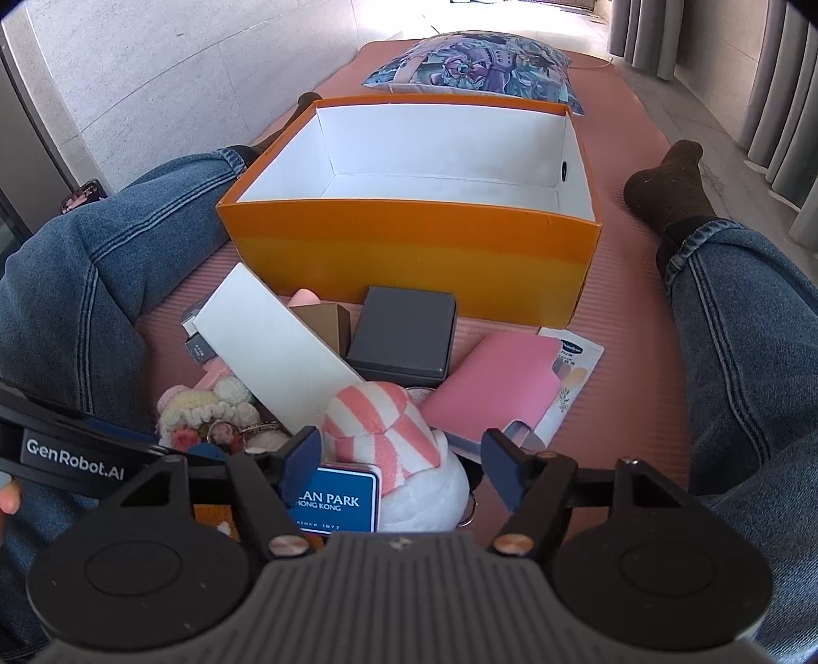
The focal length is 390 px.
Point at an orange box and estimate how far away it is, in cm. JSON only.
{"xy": [302, 217], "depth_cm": 27.3}
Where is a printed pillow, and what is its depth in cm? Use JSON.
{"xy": [490, 63], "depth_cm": 46.9}
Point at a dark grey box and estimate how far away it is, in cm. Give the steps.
Position in the image: (404, 333)
Opposite edges: (356, 329), (451, 344)
Size in pixels = √((451 - 356)² + (344 - 329)²) = 96 px
True size ≈ 7.3 cm
Depth = focal length · true size / size in pixels = 390 · 7.3 / 96 = 29.7 cm
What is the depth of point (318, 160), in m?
0.43
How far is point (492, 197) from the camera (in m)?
0.42
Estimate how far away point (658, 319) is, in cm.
30.2
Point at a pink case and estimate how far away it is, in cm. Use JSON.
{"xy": [506, 381], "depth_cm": 24.1}
